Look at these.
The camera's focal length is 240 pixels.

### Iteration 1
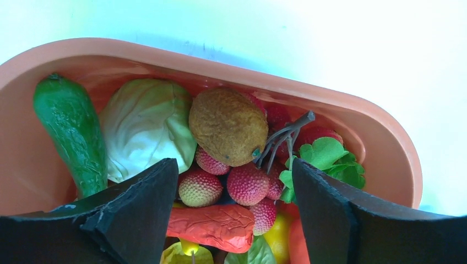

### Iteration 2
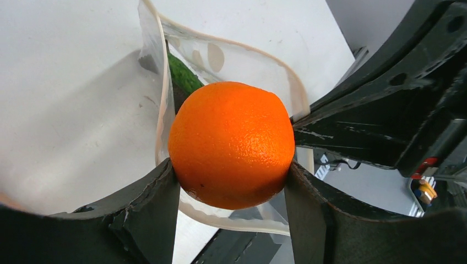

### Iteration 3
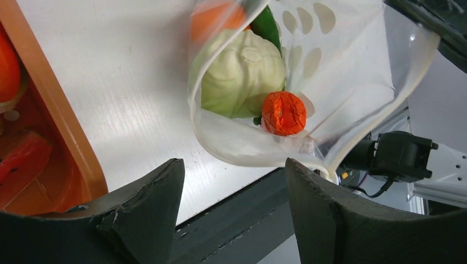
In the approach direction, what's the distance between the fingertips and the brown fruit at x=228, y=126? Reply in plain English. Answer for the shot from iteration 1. Looks like 2.2 cm.
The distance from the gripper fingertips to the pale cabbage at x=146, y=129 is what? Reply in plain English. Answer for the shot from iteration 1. My estimate: 7.3 cm.
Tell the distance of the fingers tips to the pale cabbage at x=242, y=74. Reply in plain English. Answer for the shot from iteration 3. That's about 9.1 cm.
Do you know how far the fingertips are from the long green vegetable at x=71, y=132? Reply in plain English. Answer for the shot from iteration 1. The gap is 9.3 cm.
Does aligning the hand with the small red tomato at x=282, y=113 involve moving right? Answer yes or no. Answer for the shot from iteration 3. Yes.
